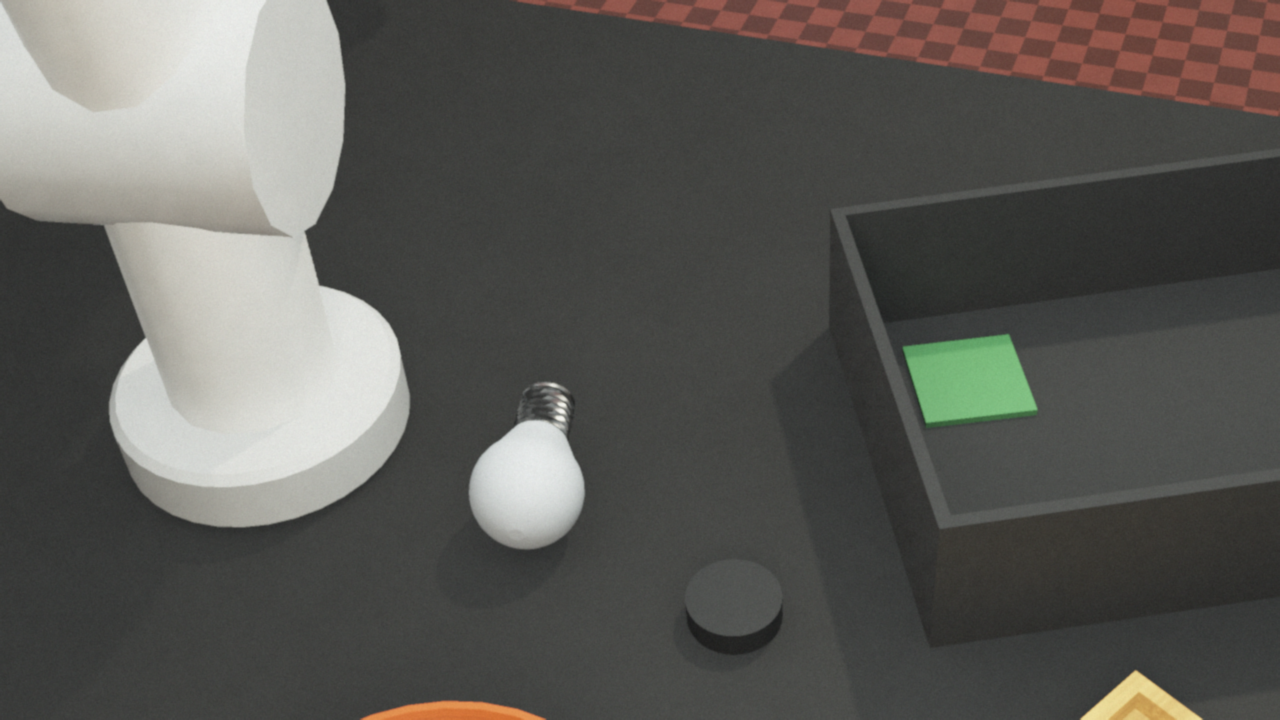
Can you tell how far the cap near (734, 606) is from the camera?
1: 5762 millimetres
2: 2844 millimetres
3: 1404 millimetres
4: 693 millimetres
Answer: 4: 693 millimetres
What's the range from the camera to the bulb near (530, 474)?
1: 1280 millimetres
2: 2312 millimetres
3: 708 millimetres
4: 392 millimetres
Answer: 3: 708 millimetres
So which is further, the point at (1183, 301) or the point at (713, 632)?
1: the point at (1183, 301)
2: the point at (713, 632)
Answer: 1: the point at (1183, 301)
